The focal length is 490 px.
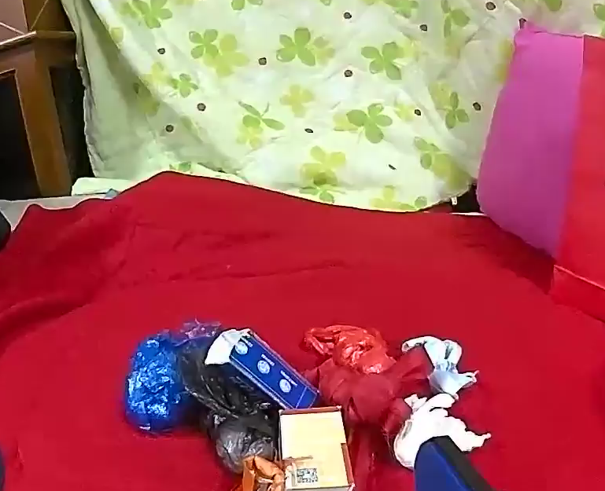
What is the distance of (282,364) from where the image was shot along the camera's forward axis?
0.40m

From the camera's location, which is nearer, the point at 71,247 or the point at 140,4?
the point at 71,247

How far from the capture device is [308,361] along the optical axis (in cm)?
49.4

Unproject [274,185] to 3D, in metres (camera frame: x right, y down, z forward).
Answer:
(-0.055, -0.125, 0.991)

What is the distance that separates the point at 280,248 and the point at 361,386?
401 millimetres

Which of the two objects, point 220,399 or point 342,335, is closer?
point 220,399

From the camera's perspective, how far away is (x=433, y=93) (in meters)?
1.06

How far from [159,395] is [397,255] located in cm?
43.4

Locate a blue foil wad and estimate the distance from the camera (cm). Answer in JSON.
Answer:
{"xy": [155, 383], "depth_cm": 38.3}

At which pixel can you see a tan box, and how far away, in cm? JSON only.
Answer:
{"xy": [314, 462], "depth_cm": 30.8}

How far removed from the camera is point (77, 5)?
39.09 inches

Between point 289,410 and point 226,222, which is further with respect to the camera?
point 226,222

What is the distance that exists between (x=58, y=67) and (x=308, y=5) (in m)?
0.61

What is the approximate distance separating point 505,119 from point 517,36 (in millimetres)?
183

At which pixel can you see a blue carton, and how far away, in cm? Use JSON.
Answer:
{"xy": [274, 371], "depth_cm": 38.5}

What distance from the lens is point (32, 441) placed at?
374 mm

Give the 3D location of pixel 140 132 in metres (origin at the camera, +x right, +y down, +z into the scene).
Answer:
(-0.388, -0.287, 1.121)

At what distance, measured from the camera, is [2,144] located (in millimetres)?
962

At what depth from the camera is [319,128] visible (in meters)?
1.06

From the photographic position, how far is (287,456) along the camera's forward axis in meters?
0.31
